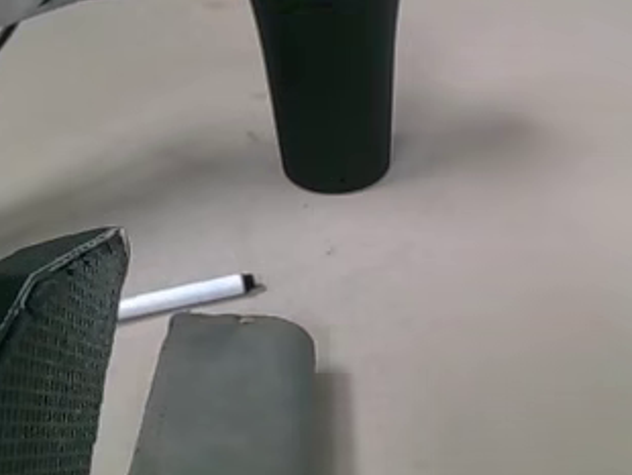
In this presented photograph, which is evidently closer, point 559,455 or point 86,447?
point 86,447

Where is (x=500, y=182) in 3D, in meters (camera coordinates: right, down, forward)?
(0.096, -0.029, 0.421)

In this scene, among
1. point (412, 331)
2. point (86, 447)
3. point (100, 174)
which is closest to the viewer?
point (86, 447)

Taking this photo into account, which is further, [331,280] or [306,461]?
[331,280]

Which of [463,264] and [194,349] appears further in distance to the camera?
[463,264]

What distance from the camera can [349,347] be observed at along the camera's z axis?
327mm

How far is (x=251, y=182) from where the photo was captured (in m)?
0.44

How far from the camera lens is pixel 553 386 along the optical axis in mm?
300

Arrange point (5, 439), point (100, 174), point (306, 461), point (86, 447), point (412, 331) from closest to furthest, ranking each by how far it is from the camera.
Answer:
point (5, 439), point (86, 447), point (306, 461), point (412, 331), point (100, 174)

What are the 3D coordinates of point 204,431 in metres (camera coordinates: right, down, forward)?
(-0.035, 0.061, 0.258)

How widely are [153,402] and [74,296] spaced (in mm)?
192

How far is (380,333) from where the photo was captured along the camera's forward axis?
333mm

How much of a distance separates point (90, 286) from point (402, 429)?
216 mm

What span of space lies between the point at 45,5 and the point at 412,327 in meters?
0.22

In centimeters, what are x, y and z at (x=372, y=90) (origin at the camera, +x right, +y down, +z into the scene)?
(2.7, -7.2, 39.5)

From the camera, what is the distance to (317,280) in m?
0.37

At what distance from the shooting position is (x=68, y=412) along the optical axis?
8.2 cm

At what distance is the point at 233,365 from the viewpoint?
0.28 metres

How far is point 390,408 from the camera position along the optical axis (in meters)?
0.30

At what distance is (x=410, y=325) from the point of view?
33.5 centimetres

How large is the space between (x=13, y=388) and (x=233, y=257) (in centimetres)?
31.6

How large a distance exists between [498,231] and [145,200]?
0.18 meters
